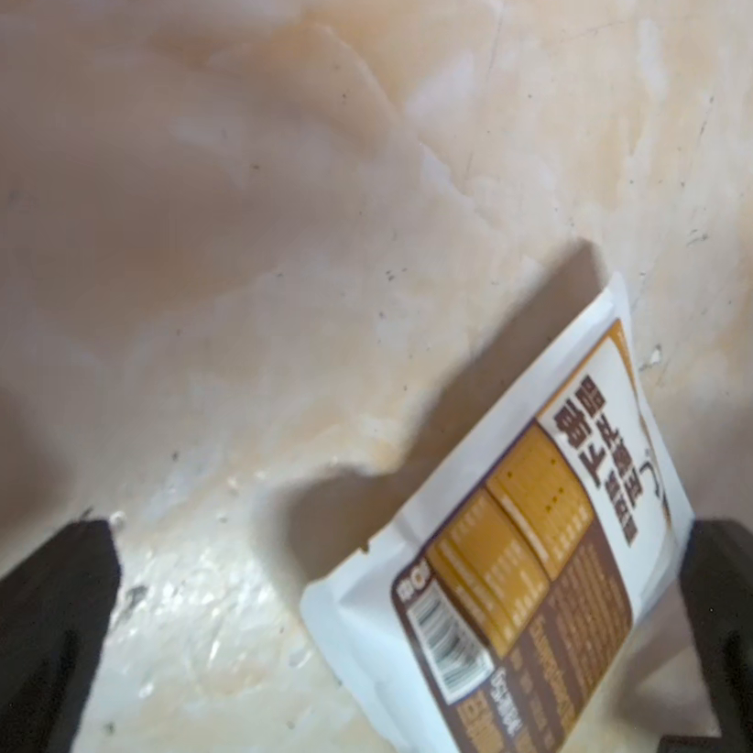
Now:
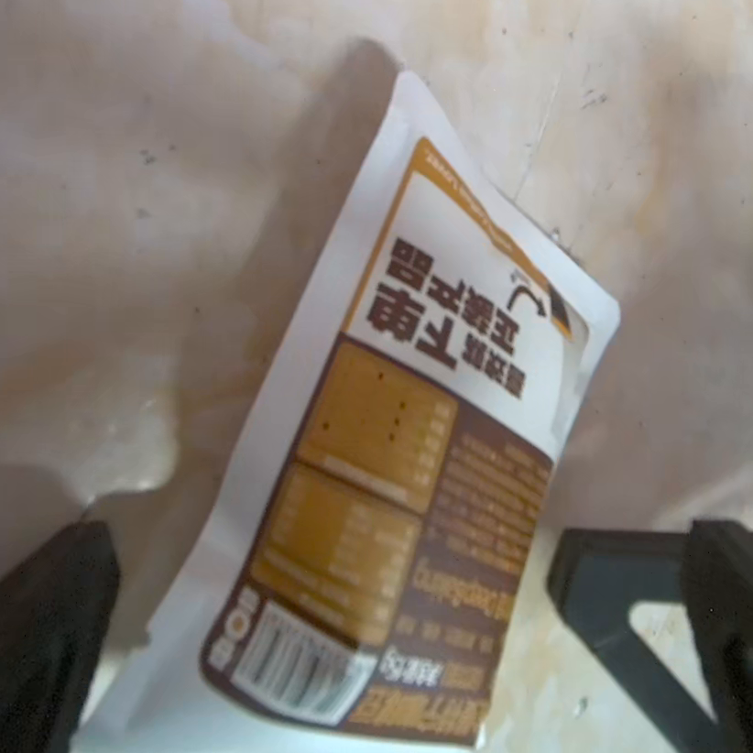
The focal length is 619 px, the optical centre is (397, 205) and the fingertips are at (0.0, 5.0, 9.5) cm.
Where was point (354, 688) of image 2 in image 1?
[473, 679]
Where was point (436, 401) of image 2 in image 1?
[581, 503]
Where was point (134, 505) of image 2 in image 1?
[363, 481]
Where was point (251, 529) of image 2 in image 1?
[437, 521]
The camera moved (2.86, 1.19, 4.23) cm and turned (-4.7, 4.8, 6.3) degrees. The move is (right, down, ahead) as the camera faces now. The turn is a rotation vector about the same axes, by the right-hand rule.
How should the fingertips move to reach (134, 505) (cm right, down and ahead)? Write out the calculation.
Match in image 1: (363, 481)
Lens distortion: small
Corrected for the turn = (363, 481) rotated by (4.7, -4.8, -6.3) degrees = (340, 428)
Shift in x = 340 - 134 = 206 px
Pixels from centre = 340 - 397 = -57 px
Depth = (focal length × move right - pixels from centre × move ahead) / shift = (619 × 2.86 - (-57) × 4.23) / 206 = (1770.34 - (-241.11)) / 206 = 2011.45 / 206 = 9.8 cm
Right of the camera ≈ -4.2 cm
Down from the camera ≈ 4.4 cm
From the fingertips = (right, down, depth) - fingertips = (-4.2, 4.4, 9.8) - (0.0, 5.0, 9.5) = (-4.2, -0.6, 0.3) cm
Between the fingers? maybe
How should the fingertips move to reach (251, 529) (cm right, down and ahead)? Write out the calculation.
Match in image 1: (437, 521)
Lens distortion: small
Corrected for the turn = (437, 521) rotated by (4.7, -4.8, -6.3) degrees = (415, 455)
Shift in x = 415 - 251 = 164 px
Pixels from centre = 415 - 397 = 18 px
Depth = (focal length × move right - pixels from centre × move ahead) / shift = (619 × 2.86 - 18 × 4.23) / 164 = (1770.34 - 76.14) / 164 = 1694.2 / 164 = 10.3 cm
Right of the camera ≈ -2.4 cm
Down from the camera ≈ 5.1 cm
From the fingertips = (right, down, depth) - fingertips = (-2.4, 5.1, 10.3) - (0.0, 5.0, 9.5) = (-2.4, 0.1, 0.8) cm
Between the fingers? maybe
